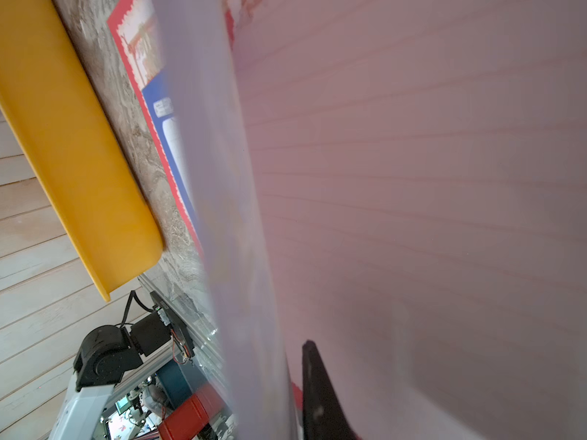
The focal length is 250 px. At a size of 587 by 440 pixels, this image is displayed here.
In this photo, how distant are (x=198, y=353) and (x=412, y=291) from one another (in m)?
0.450

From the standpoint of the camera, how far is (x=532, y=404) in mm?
63

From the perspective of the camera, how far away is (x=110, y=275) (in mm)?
251

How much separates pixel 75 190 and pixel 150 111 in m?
0.138

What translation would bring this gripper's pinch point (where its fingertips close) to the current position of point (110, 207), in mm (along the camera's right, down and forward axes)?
(-185, -61, 152)

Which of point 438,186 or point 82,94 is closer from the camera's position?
point 438,186

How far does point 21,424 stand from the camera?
58.9 centimetres

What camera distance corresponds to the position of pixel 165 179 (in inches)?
8.20

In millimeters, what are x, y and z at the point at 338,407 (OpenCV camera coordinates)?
(12, 45, 64)

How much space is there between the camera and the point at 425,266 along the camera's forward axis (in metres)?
0.069

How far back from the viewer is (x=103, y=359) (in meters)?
0.393

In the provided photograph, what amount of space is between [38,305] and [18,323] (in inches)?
1.74

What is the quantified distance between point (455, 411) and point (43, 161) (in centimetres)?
32.1

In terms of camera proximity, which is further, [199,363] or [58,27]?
[199,363]

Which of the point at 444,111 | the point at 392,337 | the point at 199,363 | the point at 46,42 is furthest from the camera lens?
the point at 199,363

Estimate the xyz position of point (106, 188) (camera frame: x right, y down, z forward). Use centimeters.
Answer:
(-18.7, -2.9, 24.7)

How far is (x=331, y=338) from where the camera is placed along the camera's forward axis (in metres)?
0.119

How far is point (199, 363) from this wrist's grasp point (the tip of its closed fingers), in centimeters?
43.8

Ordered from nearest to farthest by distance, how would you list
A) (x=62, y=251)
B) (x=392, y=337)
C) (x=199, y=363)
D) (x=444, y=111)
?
(x=444, y=111)
(x=392, y=337)
(x=199, y=363)
(x=62, y=251)

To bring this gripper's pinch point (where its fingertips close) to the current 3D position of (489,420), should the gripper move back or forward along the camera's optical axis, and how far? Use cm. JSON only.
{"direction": "back", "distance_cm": 2.2}

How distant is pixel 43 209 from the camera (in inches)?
22.97

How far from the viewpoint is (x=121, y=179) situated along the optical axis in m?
0.261

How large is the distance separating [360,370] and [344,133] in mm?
98

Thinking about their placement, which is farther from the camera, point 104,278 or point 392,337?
point 104,278

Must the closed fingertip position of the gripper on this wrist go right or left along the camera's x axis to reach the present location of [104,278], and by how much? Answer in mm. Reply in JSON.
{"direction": "left", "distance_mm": 189}

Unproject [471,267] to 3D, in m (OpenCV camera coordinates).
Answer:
(0.043, 0.011, 0.059)
